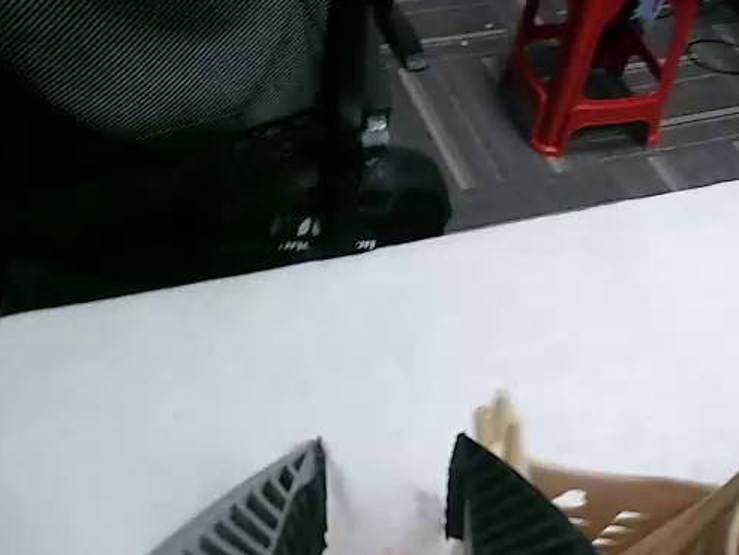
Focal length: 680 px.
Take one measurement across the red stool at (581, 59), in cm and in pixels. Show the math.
Real span ≈ 37.2 cm
Edge pixels: (515, 40), (671, 85)
Span in the image = √((671 - 515)² + (85 - 40)²) = 162 px
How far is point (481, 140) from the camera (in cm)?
162.7
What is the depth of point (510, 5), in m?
1.941
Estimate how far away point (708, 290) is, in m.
0.453
